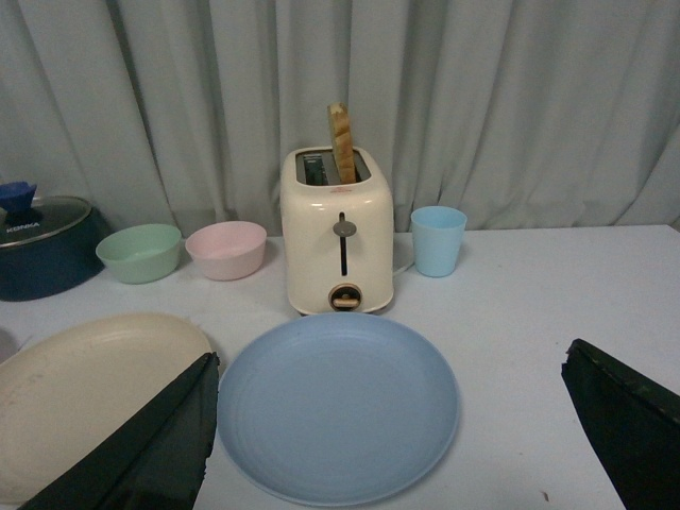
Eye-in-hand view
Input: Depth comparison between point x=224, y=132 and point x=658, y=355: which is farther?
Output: Point x=224, y=132.
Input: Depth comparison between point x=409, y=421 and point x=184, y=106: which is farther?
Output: Point x=184, y=106.
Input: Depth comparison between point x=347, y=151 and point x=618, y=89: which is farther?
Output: Point x=618, y=89.
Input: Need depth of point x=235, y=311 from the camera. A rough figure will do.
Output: 56 centimeters.
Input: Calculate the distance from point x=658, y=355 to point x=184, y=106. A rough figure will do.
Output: 68 centimeters.
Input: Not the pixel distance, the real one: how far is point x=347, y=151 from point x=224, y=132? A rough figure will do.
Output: 23 centimeters.
